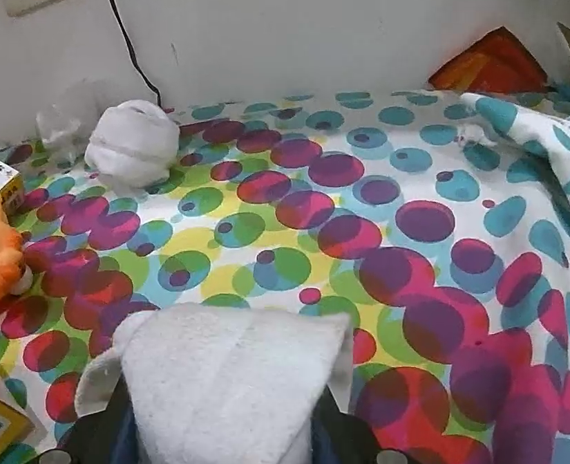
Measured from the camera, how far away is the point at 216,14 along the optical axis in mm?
281

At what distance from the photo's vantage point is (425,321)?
0.158m

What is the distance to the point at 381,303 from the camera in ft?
0.549

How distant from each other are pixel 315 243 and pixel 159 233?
8.6 centimetres

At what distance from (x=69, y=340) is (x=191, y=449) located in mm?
118

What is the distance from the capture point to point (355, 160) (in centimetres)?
24.3

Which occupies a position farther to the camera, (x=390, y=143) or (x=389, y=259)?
(x=390, y=143)

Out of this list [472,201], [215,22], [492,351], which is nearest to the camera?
[492,351]

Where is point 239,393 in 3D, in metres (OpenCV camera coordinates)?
(-0.010, 0.038, 0.093)

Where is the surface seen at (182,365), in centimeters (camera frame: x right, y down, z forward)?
(-2.5, 3.3, 9.9)

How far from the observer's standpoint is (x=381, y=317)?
16.3 cm

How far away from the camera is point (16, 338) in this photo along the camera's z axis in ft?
0.580

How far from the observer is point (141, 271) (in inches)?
7.89

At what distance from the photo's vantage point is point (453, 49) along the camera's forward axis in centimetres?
28.5

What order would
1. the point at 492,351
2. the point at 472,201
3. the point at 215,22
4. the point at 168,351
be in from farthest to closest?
the point at 215,22 > the point at 472,201 > the point at 492,351 > the point at 168,351

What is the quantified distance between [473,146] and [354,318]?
14.6cm

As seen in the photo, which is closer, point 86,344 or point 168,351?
point 168,351

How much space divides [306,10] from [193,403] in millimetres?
278

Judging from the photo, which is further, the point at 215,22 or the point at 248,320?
the point at 215,22

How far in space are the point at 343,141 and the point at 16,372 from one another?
8.97 inches

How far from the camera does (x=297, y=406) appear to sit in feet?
0.296

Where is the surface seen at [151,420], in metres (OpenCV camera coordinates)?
(-0.031, 0.045, 0.090)

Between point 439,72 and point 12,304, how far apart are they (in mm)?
335
